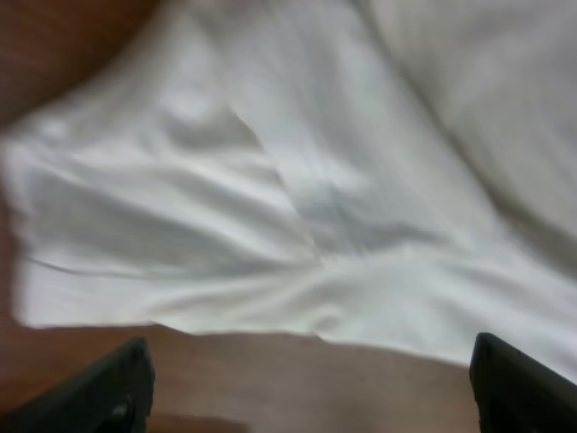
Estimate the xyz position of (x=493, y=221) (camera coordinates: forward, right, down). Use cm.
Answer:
(21.1, 11.5, 0.3)

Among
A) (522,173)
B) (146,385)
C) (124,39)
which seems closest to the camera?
(146,385)

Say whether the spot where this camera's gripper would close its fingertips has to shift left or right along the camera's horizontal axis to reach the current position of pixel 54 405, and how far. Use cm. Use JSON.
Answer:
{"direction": "left", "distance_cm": 4.3}

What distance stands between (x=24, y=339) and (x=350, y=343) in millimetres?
177

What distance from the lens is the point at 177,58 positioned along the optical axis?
0.152 metres

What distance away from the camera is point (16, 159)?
160 millimetres

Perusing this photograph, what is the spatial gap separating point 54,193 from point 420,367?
0.248 m

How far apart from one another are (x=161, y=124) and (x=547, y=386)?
0.503 feet

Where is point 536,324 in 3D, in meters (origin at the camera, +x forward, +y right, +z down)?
(0.273, 0.183, 0.079)

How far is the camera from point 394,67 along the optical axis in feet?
0.551

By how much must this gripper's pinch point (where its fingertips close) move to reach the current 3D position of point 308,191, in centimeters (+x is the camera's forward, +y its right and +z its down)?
(9.4, 0.4, -4.6)

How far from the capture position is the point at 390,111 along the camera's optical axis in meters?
0.174

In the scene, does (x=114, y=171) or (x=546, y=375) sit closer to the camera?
(x=546, y=375)

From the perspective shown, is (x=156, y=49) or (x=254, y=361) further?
(x=254, y=361)

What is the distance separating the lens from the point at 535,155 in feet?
0.667

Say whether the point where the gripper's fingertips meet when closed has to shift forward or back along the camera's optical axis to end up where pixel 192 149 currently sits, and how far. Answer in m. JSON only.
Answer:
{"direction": "forward", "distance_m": 0.075}

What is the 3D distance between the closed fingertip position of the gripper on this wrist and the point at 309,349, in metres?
0.155

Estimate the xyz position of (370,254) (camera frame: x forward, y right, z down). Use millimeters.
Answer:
(212, 46, 21)

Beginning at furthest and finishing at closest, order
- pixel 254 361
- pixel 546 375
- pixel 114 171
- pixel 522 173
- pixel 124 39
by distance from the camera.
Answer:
pixel 254 361, pixel 522 173, pixel 114 171, pixel 124 39, pixel 546 375

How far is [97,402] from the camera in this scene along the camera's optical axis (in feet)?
0.246

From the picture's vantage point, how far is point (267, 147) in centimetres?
17.5

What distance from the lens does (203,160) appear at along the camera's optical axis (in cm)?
17.3

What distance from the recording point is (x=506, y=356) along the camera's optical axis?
77mm

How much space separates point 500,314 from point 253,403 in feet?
0.585

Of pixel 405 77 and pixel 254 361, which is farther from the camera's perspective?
pixel 254 361

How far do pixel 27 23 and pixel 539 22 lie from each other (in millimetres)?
207

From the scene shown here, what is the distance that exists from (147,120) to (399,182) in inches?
4.63
